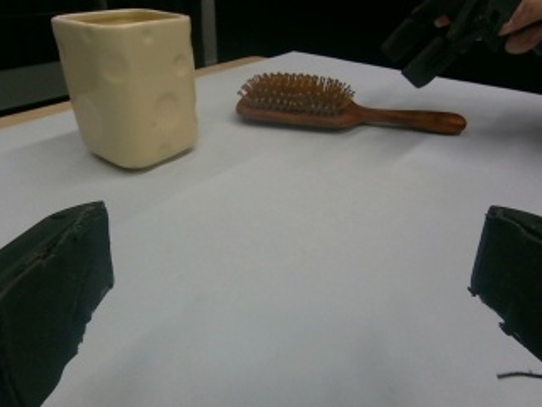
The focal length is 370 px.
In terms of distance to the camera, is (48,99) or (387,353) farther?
(48,99)

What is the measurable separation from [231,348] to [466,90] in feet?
1.666

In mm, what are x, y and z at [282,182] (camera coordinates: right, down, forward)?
(8, -17, 295)

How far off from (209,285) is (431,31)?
1.109 ft

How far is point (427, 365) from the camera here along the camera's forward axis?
0.164 metres

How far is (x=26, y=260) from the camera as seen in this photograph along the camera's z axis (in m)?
0.064

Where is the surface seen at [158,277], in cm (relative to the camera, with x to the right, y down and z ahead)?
(-6.3, 4.1, 20.3)

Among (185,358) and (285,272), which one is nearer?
(185,358)

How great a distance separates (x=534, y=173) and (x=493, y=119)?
13.0 cm

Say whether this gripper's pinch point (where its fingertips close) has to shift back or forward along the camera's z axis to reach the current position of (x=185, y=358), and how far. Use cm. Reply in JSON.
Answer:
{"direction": "forward", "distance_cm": 4.8}

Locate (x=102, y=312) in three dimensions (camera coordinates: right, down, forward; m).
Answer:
(-0.085, 0.055, 0.180)

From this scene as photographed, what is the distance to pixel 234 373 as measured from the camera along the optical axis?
0.514 feet

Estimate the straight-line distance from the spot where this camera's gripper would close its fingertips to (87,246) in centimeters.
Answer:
5.7

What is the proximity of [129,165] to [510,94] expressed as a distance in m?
0.505

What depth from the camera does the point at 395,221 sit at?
256 millimetres

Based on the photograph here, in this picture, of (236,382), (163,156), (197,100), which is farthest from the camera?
(197,100)

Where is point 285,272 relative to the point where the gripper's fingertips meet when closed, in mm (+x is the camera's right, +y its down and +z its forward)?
(3, 32, 96)

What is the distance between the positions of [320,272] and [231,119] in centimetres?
24.8

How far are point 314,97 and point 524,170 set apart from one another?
199 mm

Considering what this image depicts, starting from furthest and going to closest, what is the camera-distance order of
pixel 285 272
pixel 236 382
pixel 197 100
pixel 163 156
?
pixel 197 100 > pixel 163 156 > pixel 285 272 > pixel 236 382

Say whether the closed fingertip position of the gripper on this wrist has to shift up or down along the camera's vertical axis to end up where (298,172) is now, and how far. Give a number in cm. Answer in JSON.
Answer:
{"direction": "up", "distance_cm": 3.4}

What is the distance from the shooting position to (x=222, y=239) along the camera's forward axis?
0.762ft

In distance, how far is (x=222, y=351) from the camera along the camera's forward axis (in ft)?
0.543

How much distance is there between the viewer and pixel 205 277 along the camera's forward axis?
20.4 centimetres

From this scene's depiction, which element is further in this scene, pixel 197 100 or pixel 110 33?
pixel 197 100

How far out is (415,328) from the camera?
18.1 centimetres

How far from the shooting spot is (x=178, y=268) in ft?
0.684
